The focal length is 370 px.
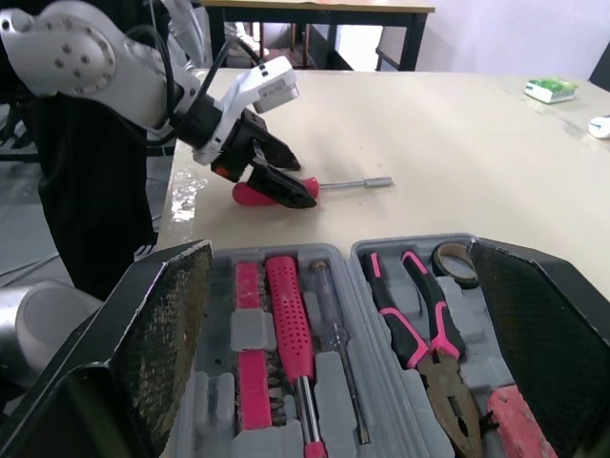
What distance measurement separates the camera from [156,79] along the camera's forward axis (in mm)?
301

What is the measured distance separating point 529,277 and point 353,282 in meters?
0.208

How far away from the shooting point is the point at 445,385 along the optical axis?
22.5cm

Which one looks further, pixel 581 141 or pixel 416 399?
pixel 581 141

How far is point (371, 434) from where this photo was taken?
0.207m

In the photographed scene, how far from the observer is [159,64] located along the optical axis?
304 mm

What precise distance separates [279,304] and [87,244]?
0.803 meters

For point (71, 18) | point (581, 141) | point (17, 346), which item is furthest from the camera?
point (581, 141)

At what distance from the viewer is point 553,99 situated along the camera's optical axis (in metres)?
0.641

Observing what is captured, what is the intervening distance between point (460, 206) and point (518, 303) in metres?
0.336

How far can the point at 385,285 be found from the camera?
0.283 metres

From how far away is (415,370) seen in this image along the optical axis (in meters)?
0.231

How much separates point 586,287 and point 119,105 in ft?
1.082

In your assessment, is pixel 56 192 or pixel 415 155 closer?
pixel 415 155

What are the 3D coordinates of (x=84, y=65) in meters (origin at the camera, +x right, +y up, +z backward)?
(-0.160, 0.120, -0.266)

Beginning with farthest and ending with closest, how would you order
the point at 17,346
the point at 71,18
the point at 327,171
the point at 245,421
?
1. the point at 327,171
2. the point at 17,346
3. the point at 71,18
4. the point at 245,421

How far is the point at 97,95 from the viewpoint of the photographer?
0.948 ft

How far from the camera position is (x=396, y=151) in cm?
47.4

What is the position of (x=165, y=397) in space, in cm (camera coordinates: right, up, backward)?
(-2.6, -3.1, -6.9)

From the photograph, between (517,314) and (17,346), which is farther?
(17,346)

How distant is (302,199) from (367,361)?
0.578ft

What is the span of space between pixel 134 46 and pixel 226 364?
0.248m

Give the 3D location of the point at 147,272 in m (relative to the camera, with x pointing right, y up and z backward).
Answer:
(-0.030, -0.008, -0.070)
